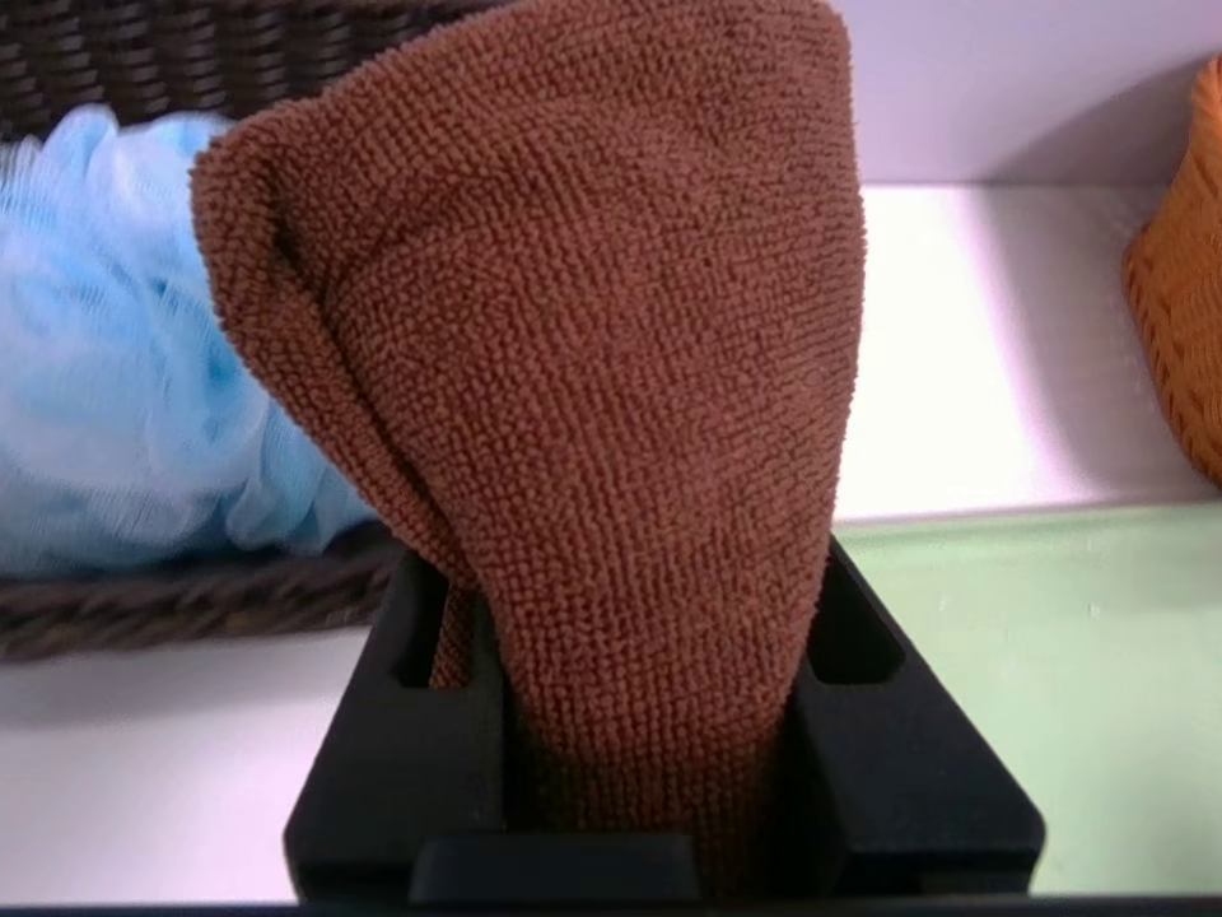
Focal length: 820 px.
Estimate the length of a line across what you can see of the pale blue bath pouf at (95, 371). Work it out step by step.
Physical size ≈ 10.7 cm
Opposite edges: (11, 144), (166, 559)
Apparent size = sqrt((166 - 11)^2 + (559 - 144)^2) = 443 px
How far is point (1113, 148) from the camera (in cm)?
38.0
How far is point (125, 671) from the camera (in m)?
0.282
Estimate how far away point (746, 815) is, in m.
0.079
